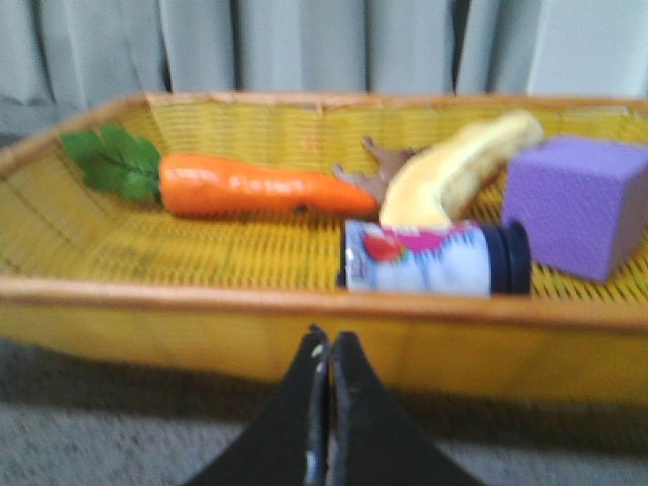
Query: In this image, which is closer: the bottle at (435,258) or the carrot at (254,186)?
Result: The bottle
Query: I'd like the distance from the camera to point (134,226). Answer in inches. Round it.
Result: 14 in
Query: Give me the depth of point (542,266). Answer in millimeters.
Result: 302 mm
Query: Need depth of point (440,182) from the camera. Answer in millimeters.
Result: 296 mm
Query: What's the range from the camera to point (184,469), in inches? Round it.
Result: 8 in
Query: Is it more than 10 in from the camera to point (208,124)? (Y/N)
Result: Y
